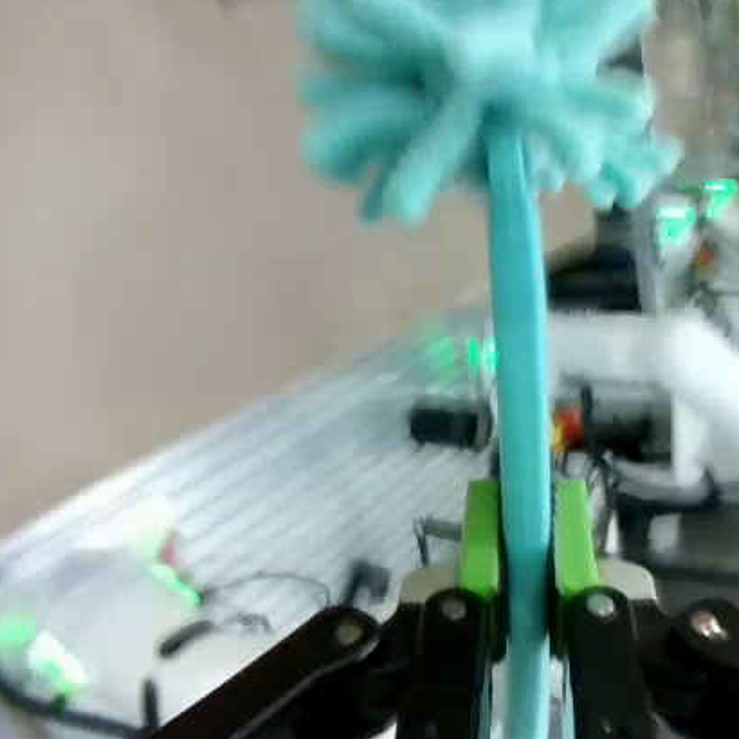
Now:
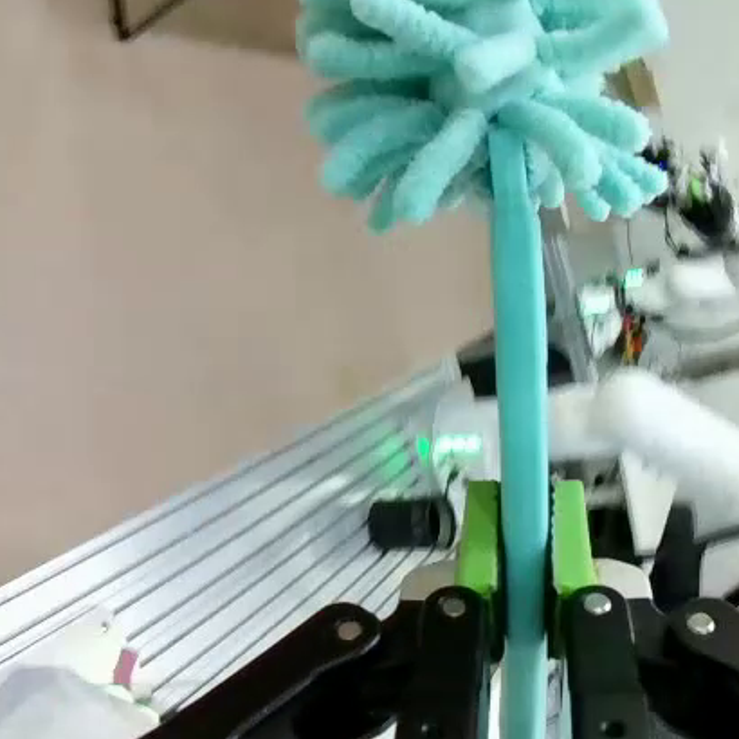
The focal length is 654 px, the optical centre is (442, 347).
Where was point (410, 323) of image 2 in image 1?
[471, 242]
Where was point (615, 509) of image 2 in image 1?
[658, 413]
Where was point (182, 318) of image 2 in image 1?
[247, 250]
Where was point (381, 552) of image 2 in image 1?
[418, 445]
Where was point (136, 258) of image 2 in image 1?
[204, 196]
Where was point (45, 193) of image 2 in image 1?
[117, 141]
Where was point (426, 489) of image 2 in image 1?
[469, 389]
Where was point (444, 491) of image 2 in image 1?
[487, 392]
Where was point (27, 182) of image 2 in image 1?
[99, 132]
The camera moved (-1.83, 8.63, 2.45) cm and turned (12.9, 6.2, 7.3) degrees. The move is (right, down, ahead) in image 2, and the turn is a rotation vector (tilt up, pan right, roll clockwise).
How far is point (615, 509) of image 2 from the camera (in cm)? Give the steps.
In image 1: (658, 413)
Lens distortion: too large to triangulate
Estimated depth ≈ 222.8 cm
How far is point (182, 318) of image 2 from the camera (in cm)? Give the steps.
In image 1: (247, 250)
Lens distortion: too large to triangulate
Estimated depth ≈ 50.0 cm
